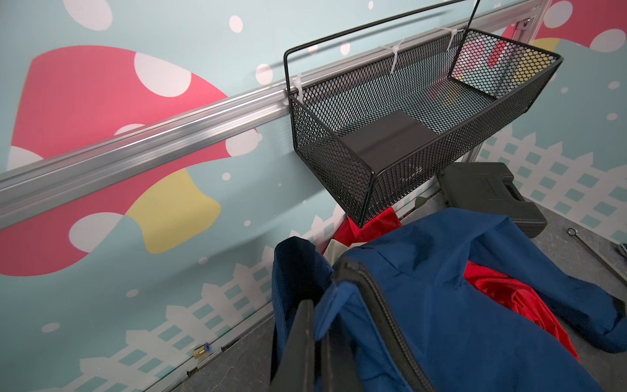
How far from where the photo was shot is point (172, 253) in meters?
0.32

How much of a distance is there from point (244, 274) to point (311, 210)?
7.06 inches

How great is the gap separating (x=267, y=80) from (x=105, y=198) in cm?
22.5

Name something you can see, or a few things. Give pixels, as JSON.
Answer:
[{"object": "collar", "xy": [342, 295]}]

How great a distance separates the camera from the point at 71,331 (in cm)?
28.9

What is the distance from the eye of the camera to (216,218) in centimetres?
33.9

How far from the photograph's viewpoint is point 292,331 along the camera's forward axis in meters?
0.08

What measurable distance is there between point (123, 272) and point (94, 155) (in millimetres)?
179

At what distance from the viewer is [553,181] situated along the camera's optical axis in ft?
2.04

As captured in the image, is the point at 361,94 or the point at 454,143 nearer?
the point at 454,143

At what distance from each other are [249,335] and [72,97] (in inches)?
18.24

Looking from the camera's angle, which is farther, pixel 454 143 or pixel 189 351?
pixel 189 351

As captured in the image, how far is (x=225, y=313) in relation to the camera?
0.46m

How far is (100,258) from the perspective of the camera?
26.7 centimetres

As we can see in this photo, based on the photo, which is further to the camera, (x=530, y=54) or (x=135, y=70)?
(x=530, y=54)

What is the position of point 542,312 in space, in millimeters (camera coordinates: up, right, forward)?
(-193, 383, 369)

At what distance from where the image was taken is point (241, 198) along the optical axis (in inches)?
13.67

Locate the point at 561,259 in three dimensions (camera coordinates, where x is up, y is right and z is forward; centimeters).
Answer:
(-15.4, 57.9, 51.5)
